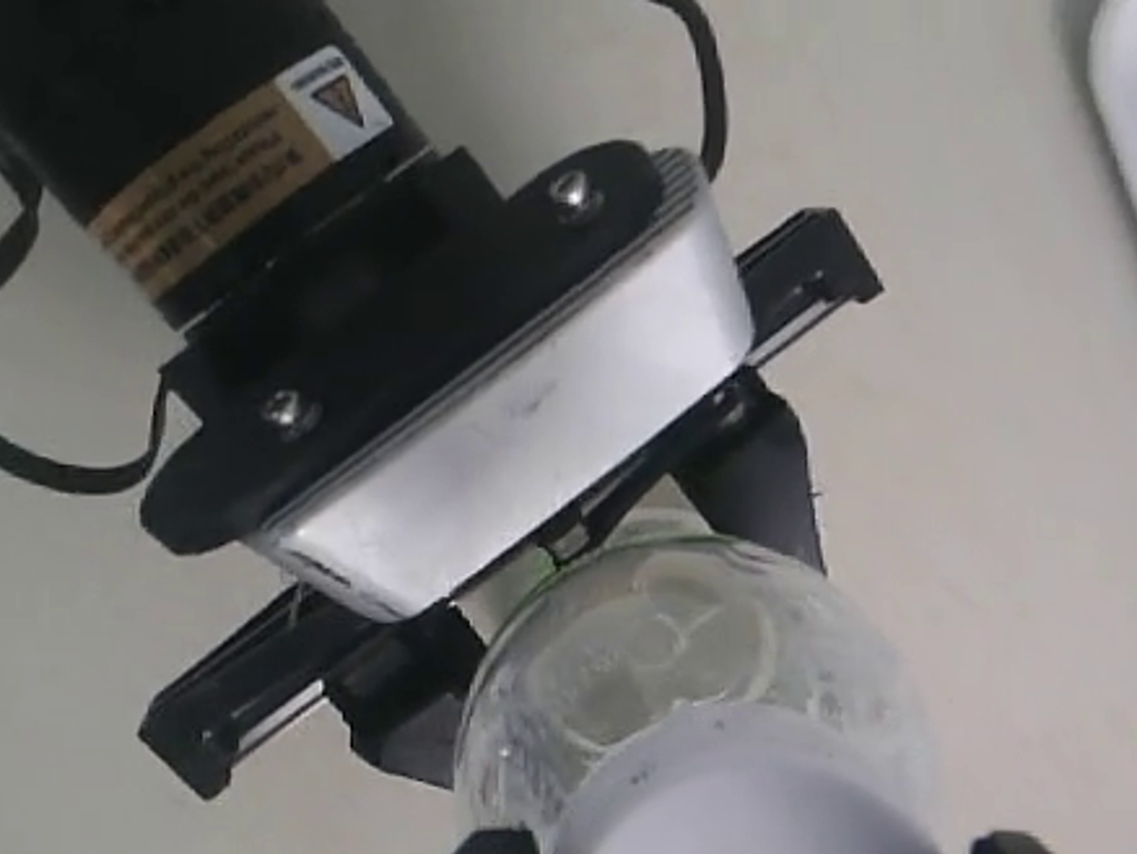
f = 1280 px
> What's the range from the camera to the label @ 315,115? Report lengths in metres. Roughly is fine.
Around 0.20 metres
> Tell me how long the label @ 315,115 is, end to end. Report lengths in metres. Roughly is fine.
Around 0.05 metres
